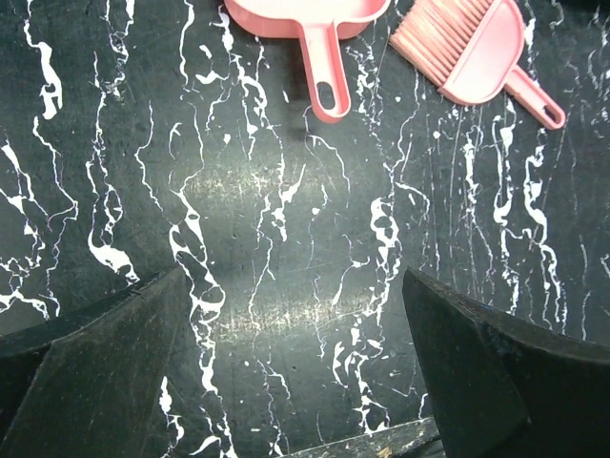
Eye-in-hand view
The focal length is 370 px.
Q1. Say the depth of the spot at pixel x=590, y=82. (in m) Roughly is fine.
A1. 0.39 metres

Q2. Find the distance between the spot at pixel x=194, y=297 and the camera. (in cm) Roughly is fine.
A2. 28 centimetres

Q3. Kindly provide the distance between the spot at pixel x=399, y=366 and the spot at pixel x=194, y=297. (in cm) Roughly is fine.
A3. 19 centimetres

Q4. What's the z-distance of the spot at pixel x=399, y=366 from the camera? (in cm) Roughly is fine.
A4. 33 centimetres

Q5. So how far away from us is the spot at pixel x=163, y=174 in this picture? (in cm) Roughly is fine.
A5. 28 centimetres

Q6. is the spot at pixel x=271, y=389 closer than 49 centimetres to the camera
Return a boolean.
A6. True

